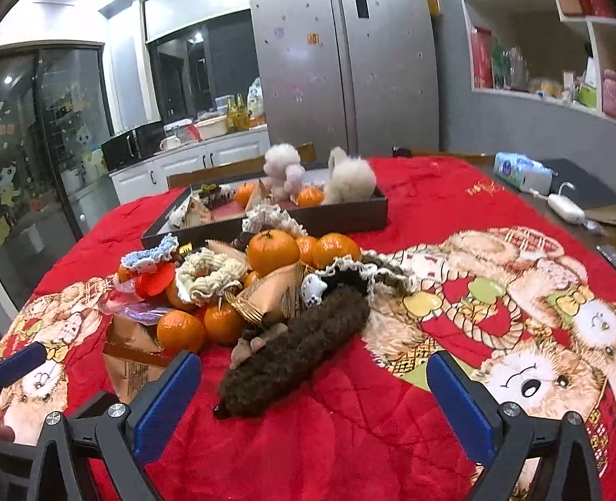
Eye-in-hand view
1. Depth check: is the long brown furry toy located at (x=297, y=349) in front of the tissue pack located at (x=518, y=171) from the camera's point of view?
yep
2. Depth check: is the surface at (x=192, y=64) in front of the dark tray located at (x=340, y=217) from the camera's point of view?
nope
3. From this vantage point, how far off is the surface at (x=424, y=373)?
14.6 cm
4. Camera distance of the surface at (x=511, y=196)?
36.8 cm
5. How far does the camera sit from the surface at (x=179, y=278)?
21.1 cm
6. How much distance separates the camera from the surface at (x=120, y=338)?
17.0 cm
